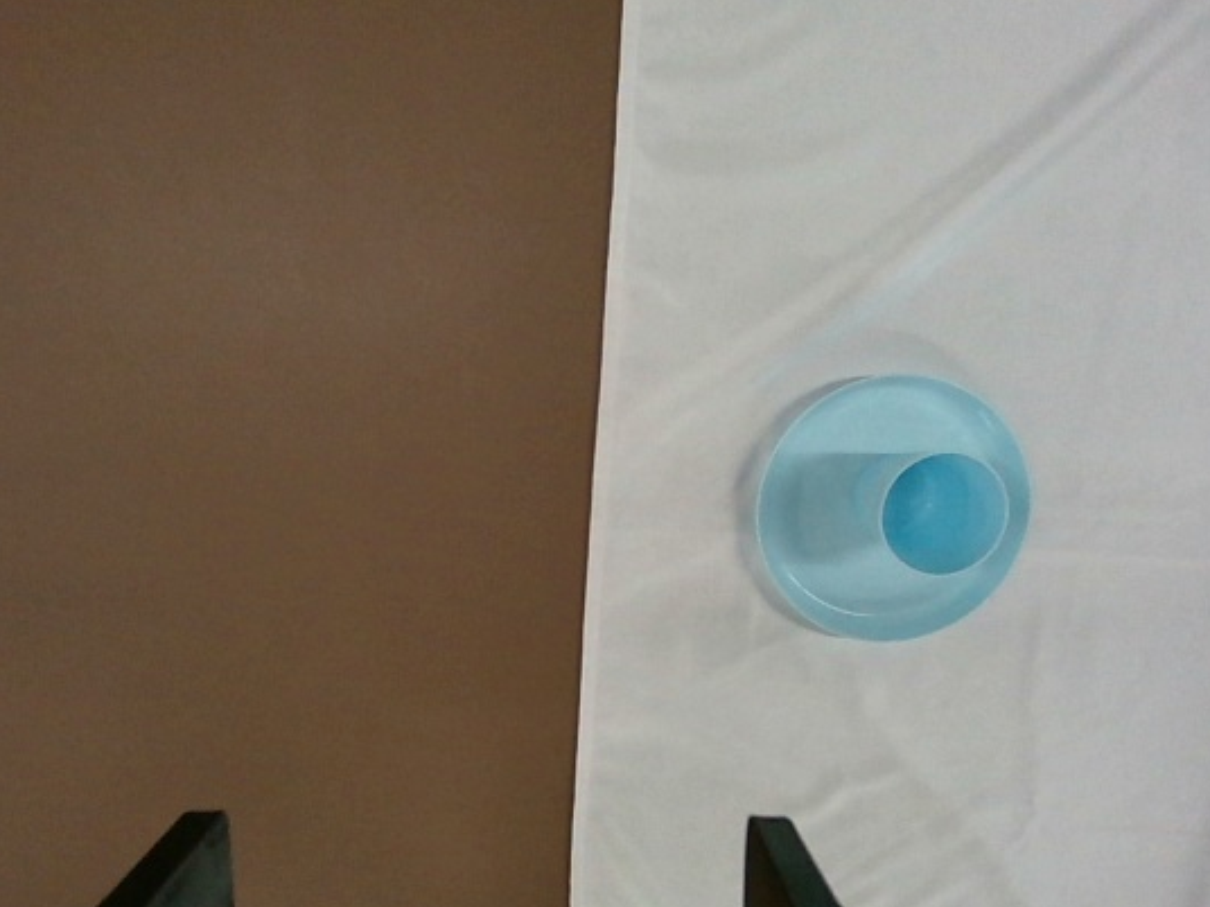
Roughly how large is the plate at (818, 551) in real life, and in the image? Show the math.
Real span ≈ 18.9 cm
Opposite edges: (755, 507), (1030, 507)
Span in pixels = 1030 − 755 = 275 px
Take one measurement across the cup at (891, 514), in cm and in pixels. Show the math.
Real span ≈ 12.7 cm
Opposite edges: (800, 514), (1005, 514)
Span in pixels = 1005 − 800 = 205 px
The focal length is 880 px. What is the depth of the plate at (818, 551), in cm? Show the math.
Distance = focal length × real span / span in pixels = 880 × 18.9 / 275 = 60.5 cm
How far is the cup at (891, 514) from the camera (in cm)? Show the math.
Distance = focal length × real span / span in pixels = 880 × 12.7 / 205 = 54.5 cm
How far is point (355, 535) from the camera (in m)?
0.624
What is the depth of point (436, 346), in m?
0.597
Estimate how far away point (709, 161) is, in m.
0.567
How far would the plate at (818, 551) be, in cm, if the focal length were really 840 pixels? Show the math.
Distance = focal length × real span / span in pixels = 840 × 18.9 / 275 = 57.7 cm
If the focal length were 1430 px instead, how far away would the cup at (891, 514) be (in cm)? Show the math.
Distance = focal length × real span / span in pixels = 1430 × 12.7 / 205 = 88.6 cm
